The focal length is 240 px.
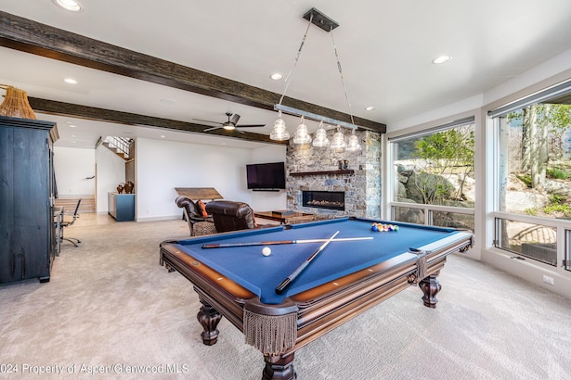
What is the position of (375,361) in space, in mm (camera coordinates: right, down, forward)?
(601, 1153, 1649)

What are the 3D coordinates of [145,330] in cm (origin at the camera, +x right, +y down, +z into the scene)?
(-114, 114, 196)

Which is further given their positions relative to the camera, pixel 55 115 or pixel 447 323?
pixel 55 115

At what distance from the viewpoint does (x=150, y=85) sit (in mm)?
3476

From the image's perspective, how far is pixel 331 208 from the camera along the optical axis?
20.2ft

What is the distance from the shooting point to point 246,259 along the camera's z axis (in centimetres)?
155

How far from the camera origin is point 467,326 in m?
2.04

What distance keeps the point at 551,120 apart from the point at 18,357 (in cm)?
553

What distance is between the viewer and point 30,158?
2.79 m

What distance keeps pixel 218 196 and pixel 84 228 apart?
12.2 feet

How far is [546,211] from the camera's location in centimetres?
299

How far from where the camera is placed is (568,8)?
1969 millimetres

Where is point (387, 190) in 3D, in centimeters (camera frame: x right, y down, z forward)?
(230, 1, 554)

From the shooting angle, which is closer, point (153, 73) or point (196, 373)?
point (196, 373)

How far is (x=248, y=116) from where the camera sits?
522 centimetres

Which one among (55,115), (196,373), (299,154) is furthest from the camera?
(299,154)

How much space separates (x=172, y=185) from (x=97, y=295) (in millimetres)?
5946

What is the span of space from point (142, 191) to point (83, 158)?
587 cm

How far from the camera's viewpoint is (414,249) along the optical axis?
66.8 inches

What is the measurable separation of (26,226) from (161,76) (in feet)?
7.71

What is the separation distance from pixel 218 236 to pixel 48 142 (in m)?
2.73

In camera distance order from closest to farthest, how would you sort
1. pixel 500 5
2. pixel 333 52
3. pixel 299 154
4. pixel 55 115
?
1. pixel 500 5
2. pixel 333 52
3. pixel 55 115
4. pixel 299 154

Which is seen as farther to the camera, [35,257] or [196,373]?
[35,257]
